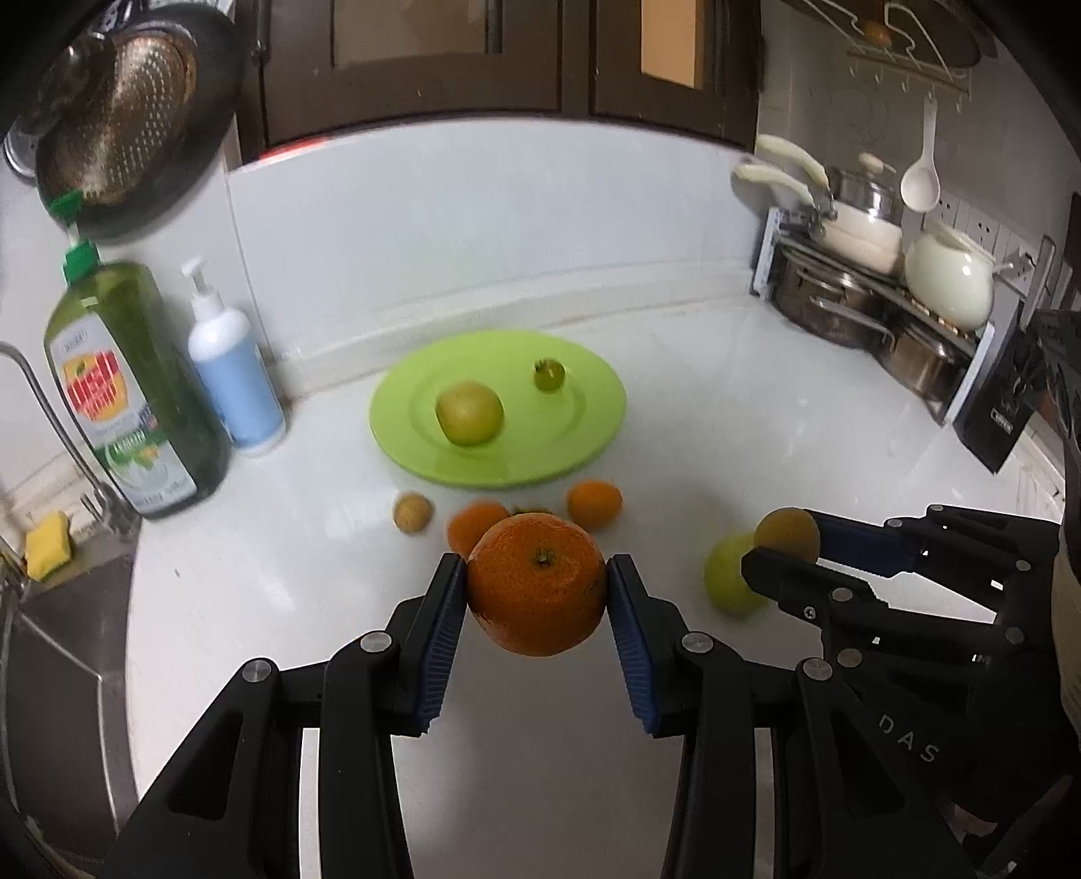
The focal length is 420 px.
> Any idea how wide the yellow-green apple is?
approx. 5 cm
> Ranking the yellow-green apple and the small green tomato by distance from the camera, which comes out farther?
the small green tomato
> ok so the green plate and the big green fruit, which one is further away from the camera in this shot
the green plate
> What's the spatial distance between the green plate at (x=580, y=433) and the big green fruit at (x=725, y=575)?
approx. 16 cm
